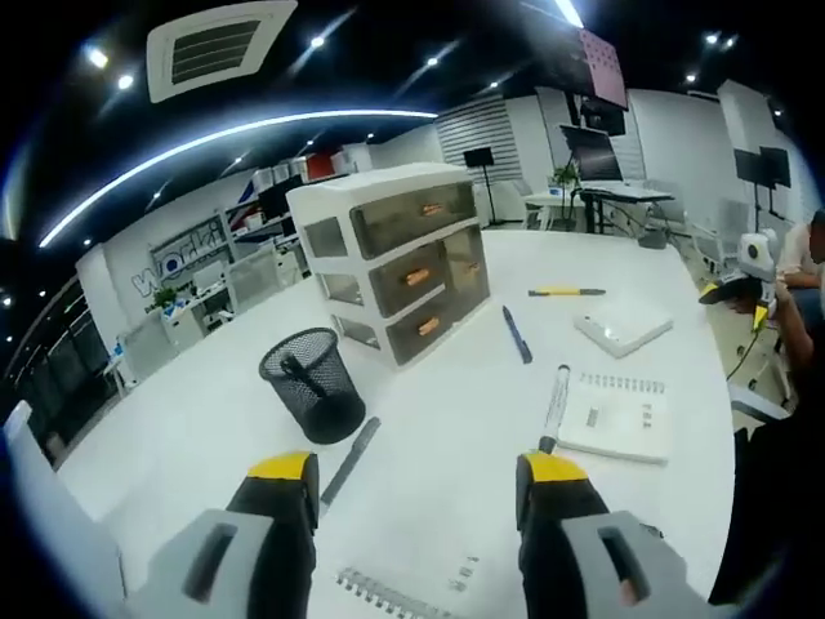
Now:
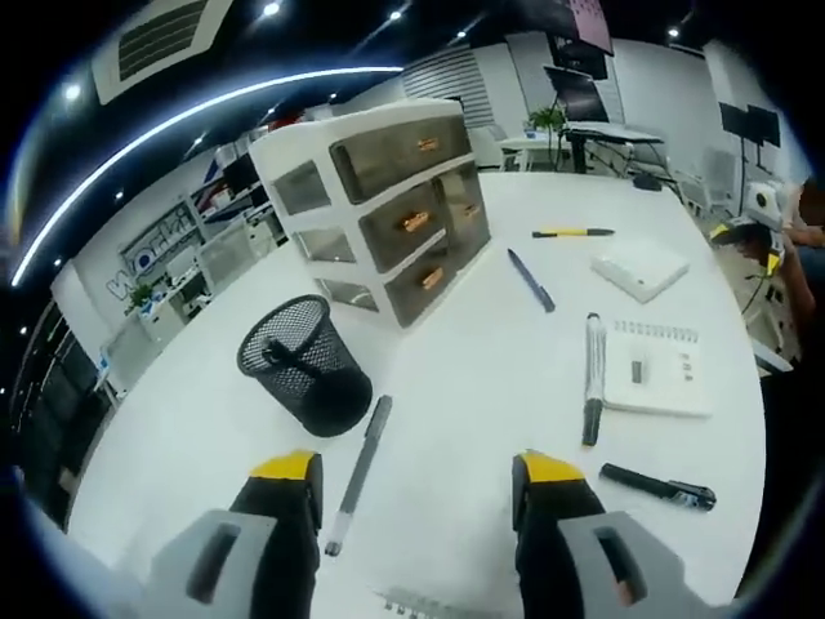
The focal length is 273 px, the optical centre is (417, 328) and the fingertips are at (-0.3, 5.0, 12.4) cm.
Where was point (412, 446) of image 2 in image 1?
[390, 459]
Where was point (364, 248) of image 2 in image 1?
[371, 295]
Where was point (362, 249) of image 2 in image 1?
[370, 296]
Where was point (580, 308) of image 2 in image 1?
[555, 361]
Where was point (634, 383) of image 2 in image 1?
[589, 427]
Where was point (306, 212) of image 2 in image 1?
[328, 257]
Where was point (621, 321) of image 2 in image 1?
[588, 374]
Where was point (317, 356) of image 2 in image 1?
[323, 378]
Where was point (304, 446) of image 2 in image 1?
[301, 448]
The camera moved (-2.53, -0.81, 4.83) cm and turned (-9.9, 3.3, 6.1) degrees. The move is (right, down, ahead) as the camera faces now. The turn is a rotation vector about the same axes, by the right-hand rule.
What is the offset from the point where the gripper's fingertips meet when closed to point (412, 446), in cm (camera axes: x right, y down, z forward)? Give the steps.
In image 1: (390, 459)
Lens distortion: too large to triangulate
Estimated depth ~ 19.4 cm
Right of the camera ~ -0.4 cm
Down from the camera ~ 8.9 cm
From the fingertips = (right, down, depth) - fingertips = (-0.4, 8.9, 19.4) - (-0.3, 5.0, 12.4) = (-0.1, 3.9, 7.0) cm
Between the fingers? no
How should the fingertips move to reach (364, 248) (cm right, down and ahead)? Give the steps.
In image 1: (371, 295)
Lens distortion: too large to triangulate
Estimated depth ~ 22.7 cm
Right of the camera ~ -4.7 cm
Down from the camera ~ -7.0 cm
From the fingertips = (right, down, depth) - fingertips = (-4.7, -7.0, 22.7) - (-0.3, 5.0, 12.4) = (-4.4, -12.0, 10.3) cm
Between the fingers? no
